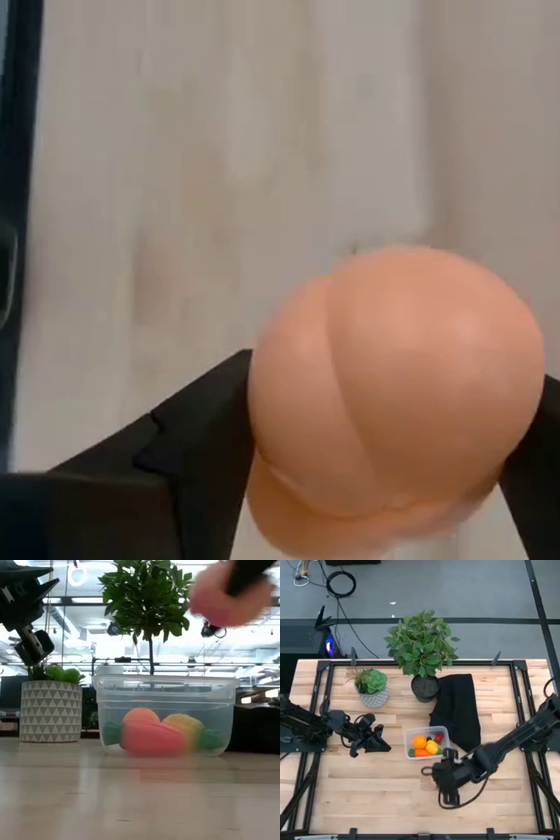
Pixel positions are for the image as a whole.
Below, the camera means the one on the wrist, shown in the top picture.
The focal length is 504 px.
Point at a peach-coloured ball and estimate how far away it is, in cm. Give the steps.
Position in the image: (395, 373)
Edge pixels: (247, 401), (536, 405)
Size in the image = sqrt((536 - 247)**2 + (405 - 401)**2) = 289 px
Real size ~ 4.8 cm
Distance = focal length * real size / size in the image = 504 * 4.8 / 289 = 8.4 cm
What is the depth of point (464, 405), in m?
0.08
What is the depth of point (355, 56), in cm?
23.9
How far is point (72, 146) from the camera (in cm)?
24.9
